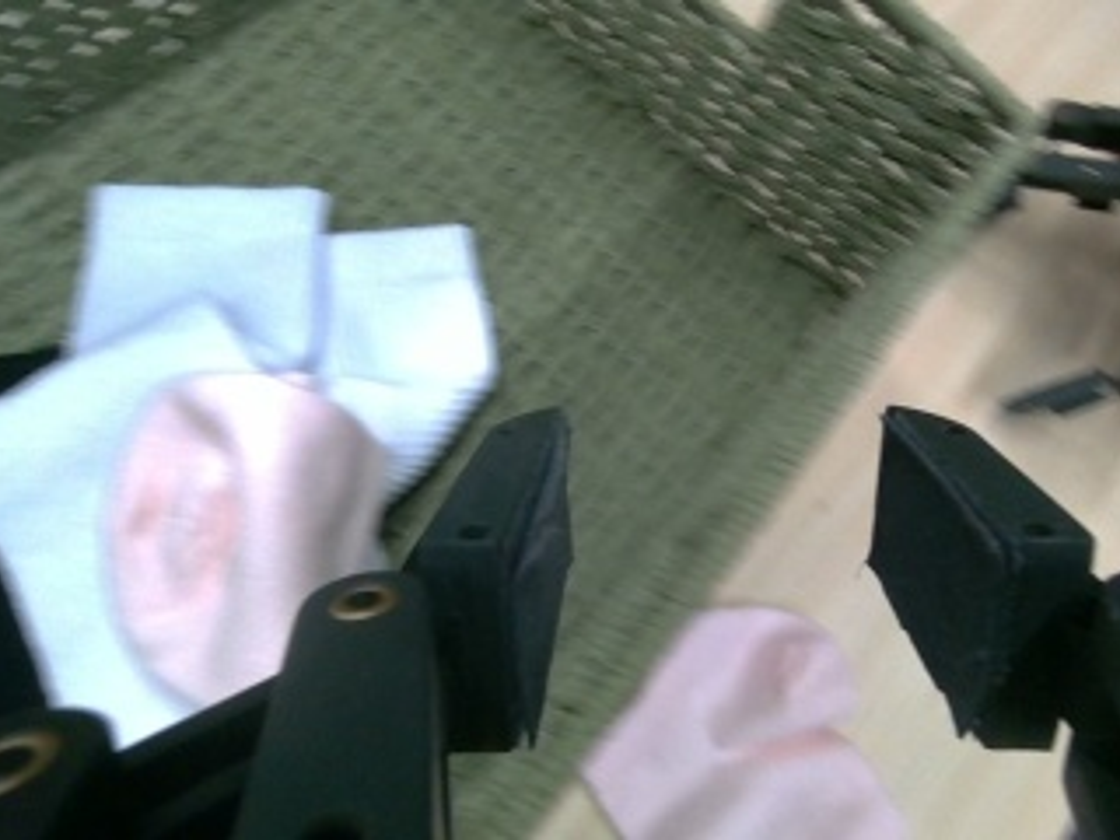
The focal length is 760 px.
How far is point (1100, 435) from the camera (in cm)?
34.0
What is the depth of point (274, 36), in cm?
28.2
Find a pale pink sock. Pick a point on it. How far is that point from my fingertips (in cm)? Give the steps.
Where the fingertips would meet: at (716, 470), depth ≈ 11.4 cm
Pale pink sock: at (246, 502), depth ≈ 18.0 cm
Ahead = object depth − fingertip depth = 18.0 − 11.4 = 6.6 cm
Right of the fingertips ≈ -10.6 cm
Down from the fingertips ≈ 1.2 cm
Distance = √(ahead² + right² + down²) = √(6.6² + (-10.6)² + 1.2²) = 12.5 cm
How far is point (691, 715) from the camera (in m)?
0.259
